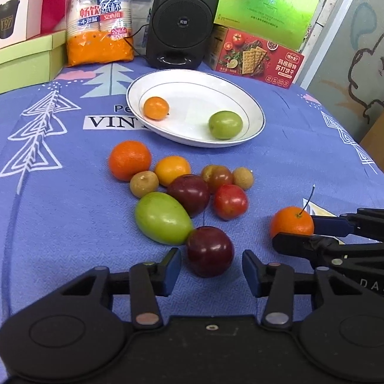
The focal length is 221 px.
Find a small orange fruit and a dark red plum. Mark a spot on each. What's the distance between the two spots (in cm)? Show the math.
Small orange fruit: at (156, 107), depth ≈ 25.0 cm
Dark red plum: at (209, 251), depth ≈ 14.4 cm
Gap in the image plane ≈ 16.5 cm
Depth gap = 25.0 - 14.4 = 10.6 cm
Distance = √(gap in the image plane² + depth gap²) = √(16.5² + 10.6²) = 19.6 cm
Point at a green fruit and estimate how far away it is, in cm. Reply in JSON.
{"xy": [225, 125], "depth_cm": 25.6}
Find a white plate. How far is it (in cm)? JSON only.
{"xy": [245, 98], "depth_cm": 33.2}
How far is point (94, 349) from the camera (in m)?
0.042
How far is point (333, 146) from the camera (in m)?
0.382
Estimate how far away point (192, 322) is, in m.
0.059
